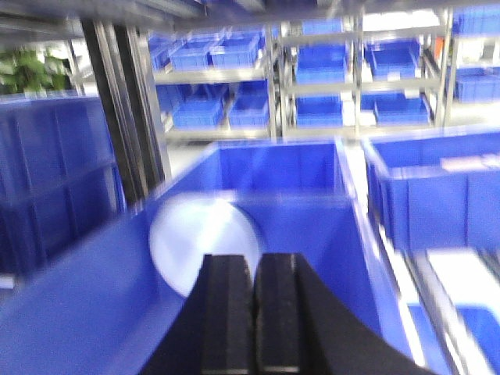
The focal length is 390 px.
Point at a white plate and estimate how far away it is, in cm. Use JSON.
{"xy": [205, 240], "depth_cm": 59.5}
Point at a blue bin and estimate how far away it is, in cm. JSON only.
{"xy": [304, 226], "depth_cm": 59.3}
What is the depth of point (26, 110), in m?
0.708
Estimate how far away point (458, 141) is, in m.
0.950
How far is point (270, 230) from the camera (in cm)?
61.0
